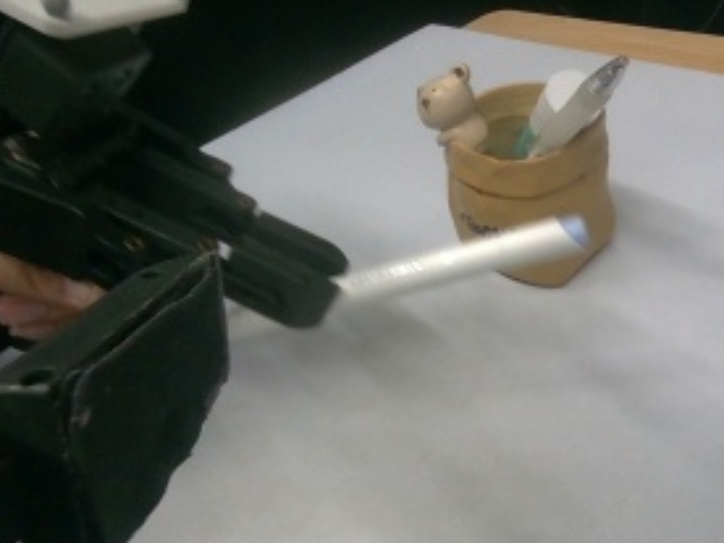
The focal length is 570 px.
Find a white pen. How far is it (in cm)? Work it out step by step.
Position in the image: (552, 237)
Opposite edges: (338, 286), (587, 231)
Size in the image = sqrt((587 - 338)^2 + (286 - 231)^2) = 255 px
Real size ≈ 9.1 cm
Distance = focal length * real size / size in the image = 570 * 9.1 / 255 = 20.3 cm
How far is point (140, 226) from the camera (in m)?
0.18
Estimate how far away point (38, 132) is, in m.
0.18
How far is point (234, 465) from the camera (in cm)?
25.1
